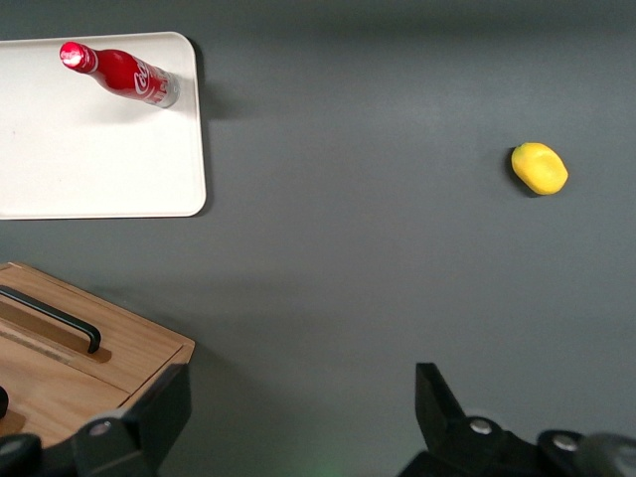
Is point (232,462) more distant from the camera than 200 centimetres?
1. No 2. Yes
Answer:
1
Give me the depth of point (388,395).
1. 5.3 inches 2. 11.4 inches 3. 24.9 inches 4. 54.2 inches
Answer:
3
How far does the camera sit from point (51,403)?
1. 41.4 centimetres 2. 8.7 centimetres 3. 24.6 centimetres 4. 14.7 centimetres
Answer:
1
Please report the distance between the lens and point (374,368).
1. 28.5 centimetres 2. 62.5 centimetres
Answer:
2
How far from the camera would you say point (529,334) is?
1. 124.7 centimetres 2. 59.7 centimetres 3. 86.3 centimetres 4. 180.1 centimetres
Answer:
2
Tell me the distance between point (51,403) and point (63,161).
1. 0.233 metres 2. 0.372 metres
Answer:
2
